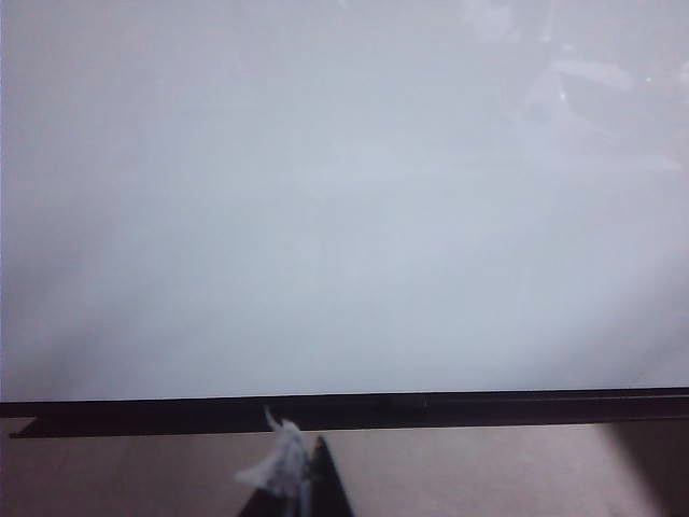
what is distance between the spot at (8, 483) and the spot at (116, 185)
Measure in cm. 31.1 centimetres
I want to know how far the spot at (84, 282) is from the camera. Measure in cm. 38.1 centimetres
Based on this photo, what's the distance between the spot at (19, 210) and the spot at (120, 73) in cm? 12.8 centimetres
Tell me the distance from the viewpoint to the spot at (61, 487). Measure in cm. 45.7 centimetres
The spot at (8, 483) and the spot at (120, 73): which is further from the camera? the spot at (8, 483)
Give me the depth of the spot at (19, 210). Measure in cm. 35.2 centimetres
How far off is the spot at (562, 280) from whoever took this picture in cm? 39.9 centimetres
So is the spot at (116, 185) further from the camera than 50 centimetres, would you say? no
